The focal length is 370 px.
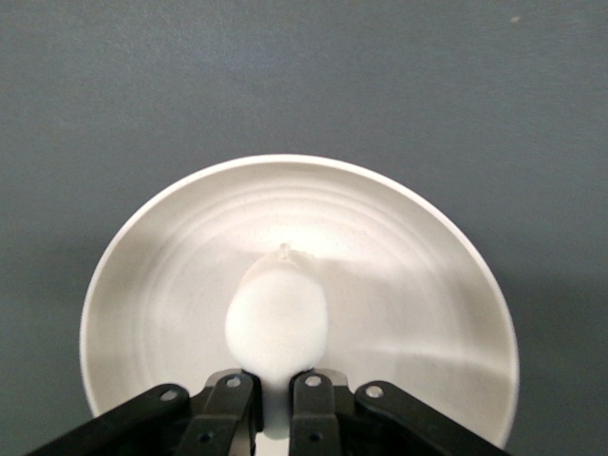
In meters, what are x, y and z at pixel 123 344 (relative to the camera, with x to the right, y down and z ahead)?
(-0.090, 0.055, 0.181)

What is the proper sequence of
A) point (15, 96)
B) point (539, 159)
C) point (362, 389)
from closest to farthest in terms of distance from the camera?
1. point (362, 389)
2. point (539, 159)
3. point (15, 96)

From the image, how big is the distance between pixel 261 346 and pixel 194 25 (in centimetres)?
14.7

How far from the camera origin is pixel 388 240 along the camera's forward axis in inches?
6.80

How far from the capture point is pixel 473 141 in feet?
0.542

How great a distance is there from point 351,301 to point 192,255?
8.2cm

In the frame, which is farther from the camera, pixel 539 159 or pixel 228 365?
pixel 228 365

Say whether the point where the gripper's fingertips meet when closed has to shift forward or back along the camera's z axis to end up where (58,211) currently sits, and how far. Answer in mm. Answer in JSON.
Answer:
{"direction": "forward", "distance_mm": 28}

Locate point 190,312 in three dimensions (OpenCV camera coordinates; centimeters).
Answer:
(-6.0, 4.1, 18.9)

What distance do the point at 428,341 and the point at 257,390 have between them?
0.300 feet

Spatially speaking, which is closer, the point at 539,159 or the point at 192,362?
the point at 539,159

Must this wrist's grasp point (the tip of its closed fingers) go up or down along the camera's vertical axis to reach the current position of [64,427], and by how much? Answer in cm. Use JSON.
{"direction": "down", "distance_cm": 5.5}

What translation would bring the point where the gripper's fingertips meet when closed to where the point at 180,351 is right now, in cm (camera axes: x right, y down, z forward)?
(-5.6, 0.0, 2.6)

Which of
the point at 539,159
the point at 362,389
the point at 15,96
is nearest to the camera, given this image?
the point at 362,389

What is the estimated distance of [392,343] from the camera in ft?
0.600

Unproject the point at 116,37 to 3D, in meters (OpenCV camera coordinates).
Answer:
(-0.091, -0.093, 0.174)

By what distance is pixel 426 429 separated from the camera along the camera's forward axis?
9.4 centimetres

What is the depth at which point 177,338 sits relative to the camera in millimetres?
190

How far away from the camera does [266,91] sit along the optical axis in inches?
6.74

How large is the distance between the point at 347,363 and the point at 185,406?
0.096 m

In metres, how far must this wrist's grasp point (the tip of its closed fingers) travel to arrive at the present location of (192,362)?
0.057

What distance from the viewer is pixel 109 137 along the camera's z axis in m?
0.182

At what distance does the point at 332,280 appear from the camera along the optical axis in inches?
7.09

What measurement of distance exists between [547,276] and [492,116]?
0.262 feet

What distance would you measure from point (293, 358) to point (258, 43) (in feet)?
0.451

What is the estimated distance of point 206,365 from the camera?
193 millimetres

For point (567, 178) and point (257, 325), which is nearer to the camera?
point (257, 325)
